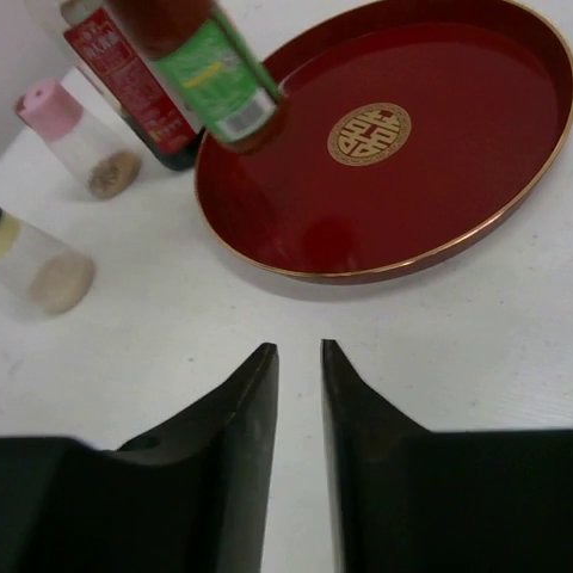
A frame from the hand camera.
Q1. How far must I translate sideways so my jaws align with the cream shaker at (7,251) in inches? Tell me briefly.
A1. Around 9.2 inches to the left.

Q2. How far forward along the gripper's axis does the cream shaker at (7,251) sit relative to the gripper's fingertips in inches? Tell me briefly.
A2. 7.0 inches along the approach axis.

